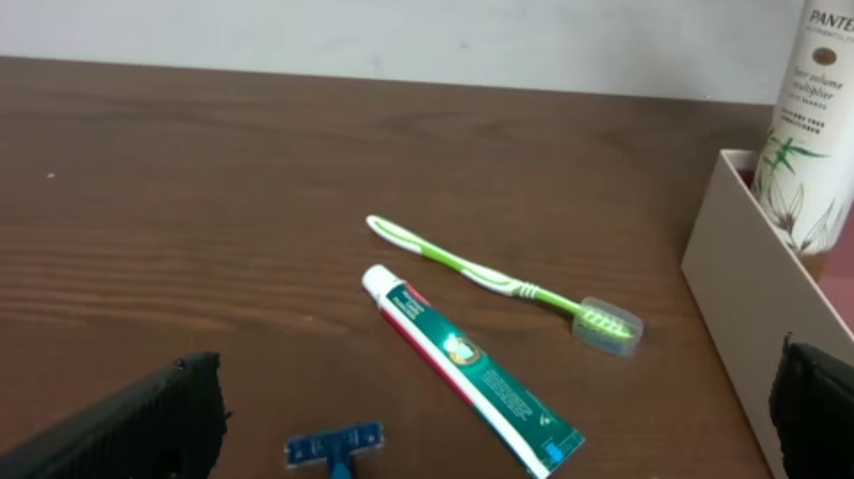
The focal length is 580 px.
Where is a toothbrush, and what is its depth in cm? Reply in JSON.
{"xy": [608, 325], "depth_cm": 31.7}
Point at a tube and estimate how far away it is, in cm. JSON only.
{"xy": [540, 439], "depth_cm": 26.4}
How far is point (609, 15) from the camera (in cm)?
58.2
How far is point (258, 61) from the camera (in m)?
0.592
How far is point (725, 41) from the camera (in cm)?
60.4
